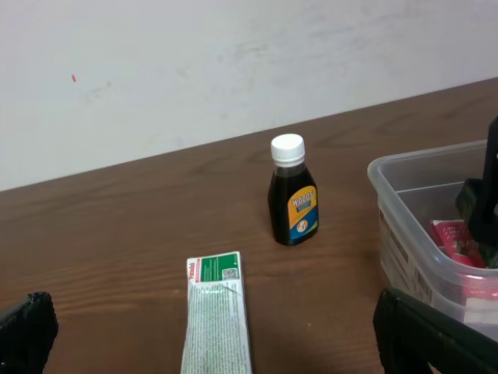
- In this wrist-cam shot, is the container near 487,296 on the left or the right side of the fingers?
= right
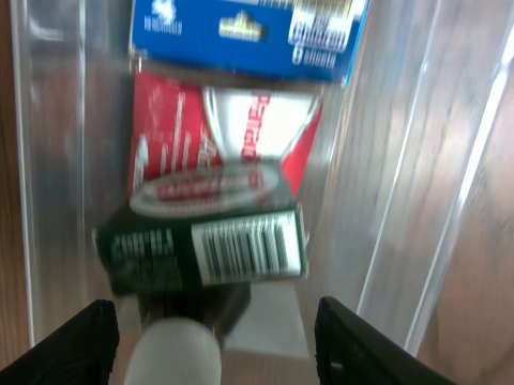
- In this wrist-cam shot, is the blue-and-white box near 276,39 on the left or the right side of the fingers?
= right
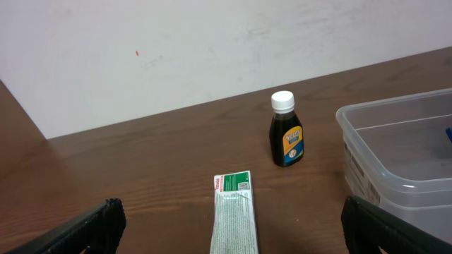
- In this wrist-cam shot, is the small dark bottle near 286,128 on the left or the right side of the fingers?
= right
